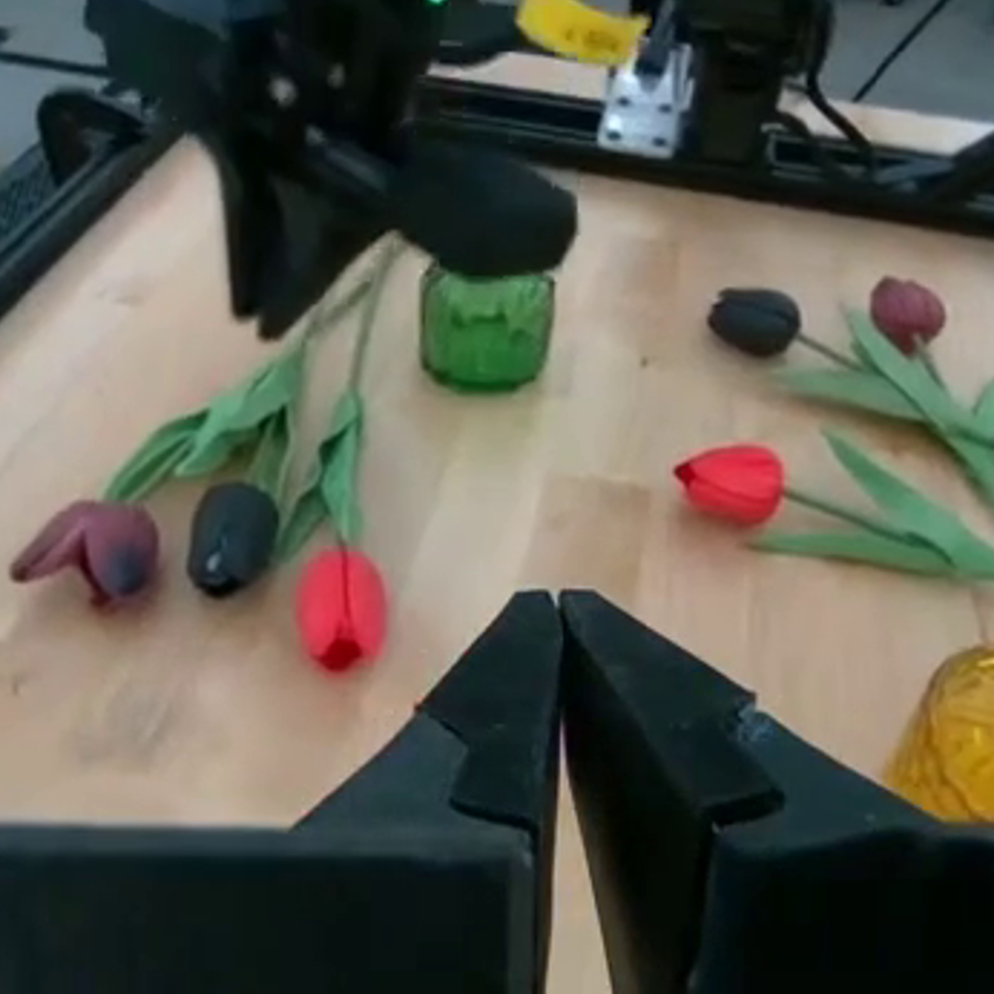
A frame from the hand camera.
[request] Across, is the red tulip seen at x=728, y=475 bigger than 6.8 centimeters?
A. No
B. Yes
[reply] A
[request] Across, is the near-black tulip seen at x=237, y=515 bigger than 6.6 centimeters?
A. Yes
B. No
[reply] B
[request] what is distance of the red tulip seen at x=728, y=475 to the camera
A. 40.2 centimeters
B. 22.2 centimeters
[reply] A
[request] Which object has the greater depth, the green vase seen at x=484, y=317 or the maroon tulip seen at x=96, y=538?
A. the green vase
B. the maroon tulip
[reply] A
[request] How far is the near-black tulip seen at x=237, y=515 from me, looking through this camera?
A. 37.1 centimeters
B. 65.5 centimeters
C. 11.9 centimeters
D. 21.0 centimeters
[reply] A
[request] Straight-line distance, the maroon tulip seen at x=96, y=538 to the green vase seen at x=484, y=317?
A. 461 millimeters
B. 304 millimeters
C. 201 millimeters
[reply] C
